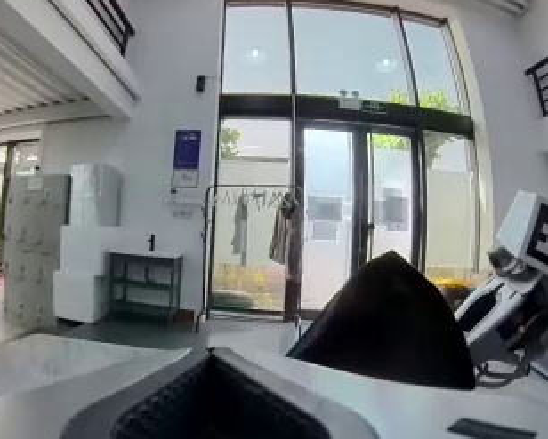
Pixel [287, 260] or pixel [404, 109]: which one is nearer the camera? pixel [287, 260]
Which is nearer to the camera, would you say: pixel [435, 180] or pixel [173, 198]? pixel [173, 198]
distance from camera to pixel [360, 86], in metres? 3.34 metres
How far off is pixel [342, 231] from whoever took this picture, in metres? 3.25 metres
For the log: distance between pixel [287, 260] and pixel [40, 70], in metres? 3.31 metres
